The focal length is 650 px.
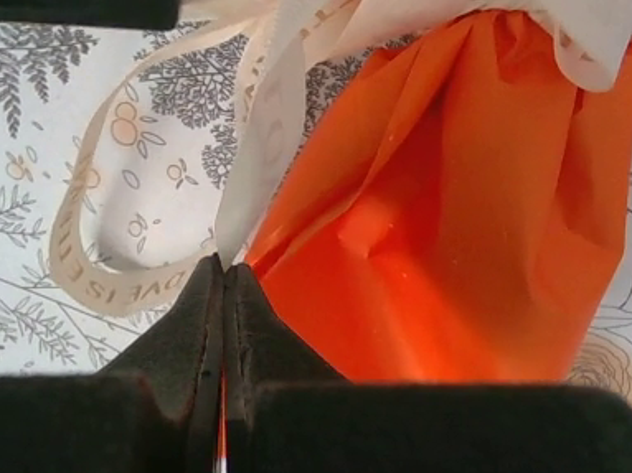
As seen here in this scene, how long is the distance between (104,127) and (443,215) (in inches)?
5.39

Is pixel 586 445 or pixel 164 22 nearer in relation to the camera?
pixel 586 445

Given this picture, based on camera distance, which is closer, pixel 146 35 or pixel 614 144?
pixel 614 144

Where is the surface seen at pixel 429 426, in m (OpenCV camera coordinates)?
(0.006, 0.010, 0.035)

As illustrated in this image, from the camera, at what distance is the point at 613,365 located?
0.226 metres

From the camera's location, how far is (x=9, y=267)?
0.855 ft

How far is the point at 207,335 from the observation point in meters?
0.099

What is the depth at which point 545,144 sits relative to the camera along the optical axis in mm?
153

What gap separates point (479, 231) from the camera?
0.517 ft

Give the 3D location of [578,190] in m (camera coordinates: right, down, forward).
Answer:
(0.061, -0.011, 0.160)

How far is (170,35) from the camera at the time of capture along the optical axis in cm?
22.0

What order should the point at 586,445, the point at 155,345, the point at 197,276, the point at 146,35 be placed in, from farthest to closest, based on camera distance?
the point at 146,35 > the point at 197,276 > the point at 155,345 > the point at 586,445

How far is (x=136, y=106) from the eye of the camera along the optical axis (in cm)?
23.0

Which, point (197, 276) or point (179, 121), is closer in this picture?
point (197, 276)

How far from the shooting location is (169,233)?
242 millimetres

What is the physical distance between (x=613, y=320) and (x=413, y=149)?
0.331 ft

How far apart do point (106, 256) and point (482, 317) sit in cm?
15.1

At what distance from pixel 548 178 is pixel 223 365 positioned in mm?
95

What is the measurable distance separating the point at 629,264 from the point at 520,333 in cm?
7.7

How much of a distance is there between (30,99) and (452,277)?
173 millimetres

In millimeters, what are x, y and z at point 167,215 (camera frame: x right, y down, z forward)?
(-56, -8, 240)

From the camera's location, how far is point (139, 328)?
0.256 meters

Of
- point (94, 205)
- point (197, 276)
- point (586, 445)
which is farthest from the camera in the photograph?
point (94, 205)
